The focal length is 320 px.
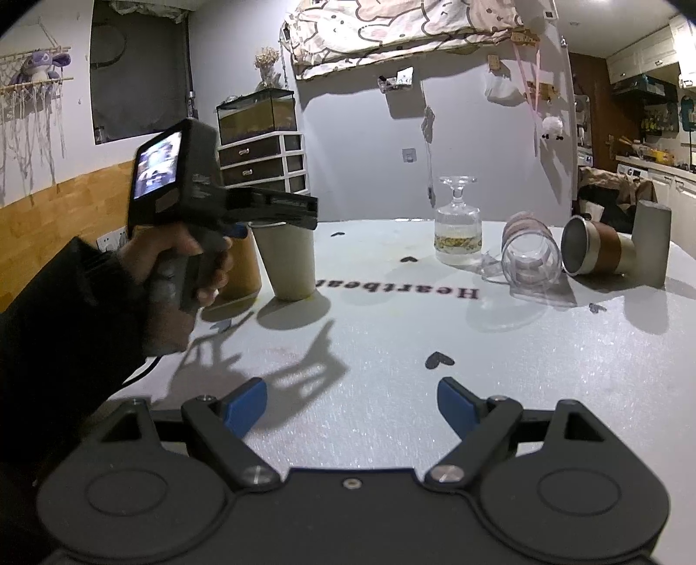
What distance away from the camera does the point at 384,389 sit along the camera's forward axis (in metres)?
0.242

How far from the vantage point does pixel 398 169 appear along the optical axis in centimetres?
121.3

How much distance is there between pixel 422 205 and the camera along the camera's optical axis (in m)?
1.244

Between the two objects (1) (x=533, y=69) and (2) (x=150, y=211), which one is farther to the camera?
(1) (x=533, y=69)

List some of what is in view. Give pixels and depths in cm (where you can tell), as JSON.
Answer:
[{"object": "grey cylinder", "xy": [650, 241]}, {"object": "upside-down glass decanter", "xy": [458, 226]}, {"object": "brown-sleeved cup", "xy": [596, 252], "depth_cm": 32.1}]

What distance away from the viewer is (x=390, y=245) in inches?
21.75

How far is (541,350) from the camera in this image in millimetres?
250

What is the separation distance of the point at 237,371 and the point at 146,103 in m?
1.572

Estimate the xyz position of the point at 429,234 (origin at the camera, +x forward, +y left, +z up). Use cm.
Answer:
(58.6, -13.8, 12.5)

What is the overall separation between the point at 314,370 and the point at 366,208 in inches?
45.73

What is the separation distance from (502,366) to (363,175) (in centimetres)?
118.7

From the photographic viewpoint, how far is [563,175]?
0.962 meters

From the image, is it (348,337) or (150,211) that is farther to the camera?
(348,337)

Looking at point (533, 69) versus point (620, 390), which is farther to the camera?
point (533, 69)

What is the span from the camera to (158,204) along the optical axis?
0.686ft

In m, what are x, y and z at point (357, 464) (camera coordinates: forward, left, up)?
(0.182, -0.002, -0.101)

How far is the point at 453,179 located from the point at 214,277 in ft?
1.115

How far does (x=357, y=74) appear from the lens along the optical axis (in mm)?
1062
